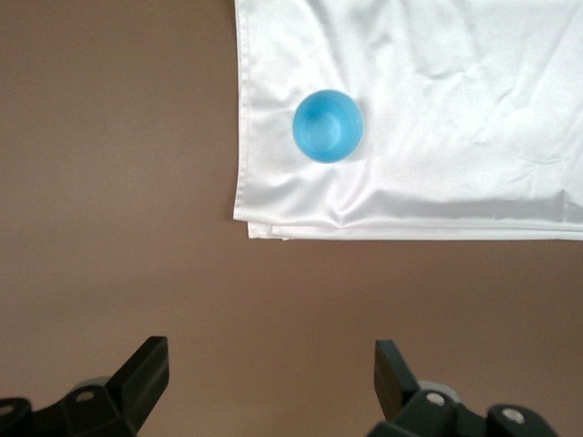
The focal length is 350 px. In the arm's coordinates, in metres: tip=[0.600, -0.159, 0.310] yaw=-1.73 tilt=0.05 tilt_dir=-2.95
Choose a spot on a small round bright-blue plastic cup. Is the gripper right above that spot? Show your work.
Small round bright-blue plastic cup: at (329, 127)
Spot straight below the gripper: (282, 238)
Offset right in the picture ≈ 0.062 m
Offset up in the picture ≈ 0.142 m
Picture right, in the arm's axes = (cos(yaw), sin(yaw)) = (cos(-1.73), sin(-1.73)) = (-0.159, -0.987)
Picture up, in the arm's axes = (-sin(yaw), cos(yaw)) = (0.987, -0.159)
Move = offset right × picture right + offset up × picture up = 0.062 × (-0.159, -0.987) + 0.142 × (0.987, -0.159) = (0.130, -0.084) m
Goal = tip + move = (0.600, -0.159) + (0.130, -0.084) = (0.730, -0.243) m
Length of the move = √(0.130² + (-0.084)²) = 0.155 m
Lined up (within 0.02 m)? 0.155 ≥ 0.02, so no
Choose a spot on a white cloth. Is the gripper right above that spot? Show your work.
White cloth: at (466, 86)
Spot straight below the gripper: (282, 238)
Offset right in the picture ≈ 0.238 m
Offset up in the picture ≈ 0.189 m
Picture right, in the arm's axes = (cos(yaw), sin(yaw)) = (cos(-1.73), sin(-1.73)) = (-0.159, -0.987)
Picture up, in the arm's axes = (-sin(yaw), cos(yaw)) = (0.987, -0.159)
Move = offset right × picture right + offset up × picture up = 0.238 × (-0.159, -0.987) + 0.189 × (0.987, -0.159) = (0.149, -0.265) m
Goal = tip + move = (0.600, -0.159) + (0.149, -0.265) = (0.749, -0.424) m
Length of the move = √(0.149² + (-0.265)²) = 0.304 m
Lined up (within 0.02 m)? 0.304 ≥ 0.02, so no
